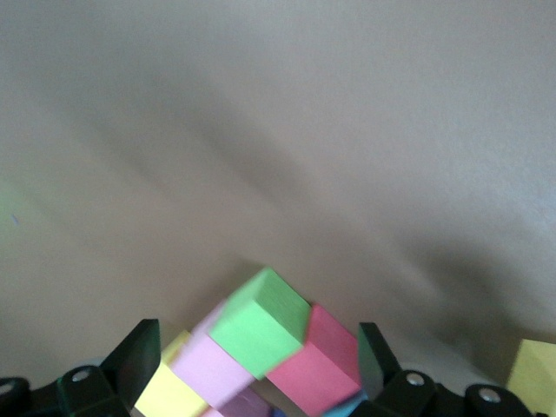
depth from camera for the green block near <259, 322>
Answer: 28.1 centimetres
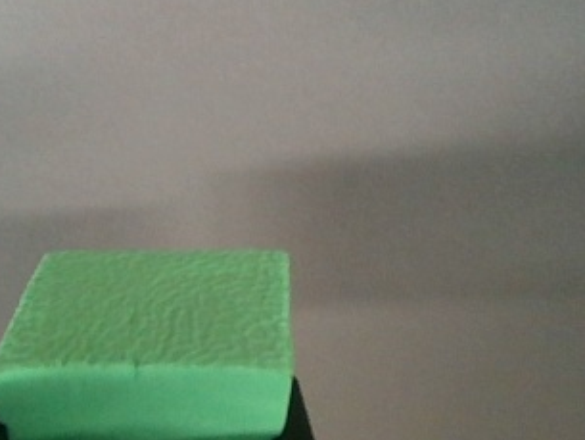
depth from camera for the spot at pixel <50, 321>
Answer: 14.3 centimetres
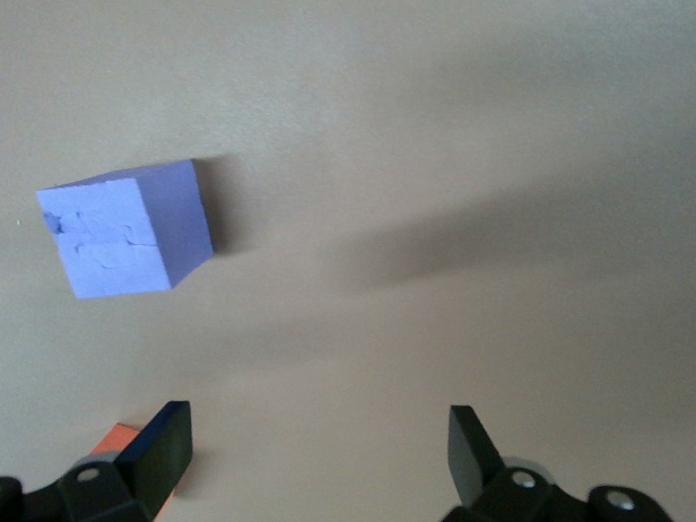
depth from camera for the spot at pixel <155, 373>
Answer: 32.8 centimetres
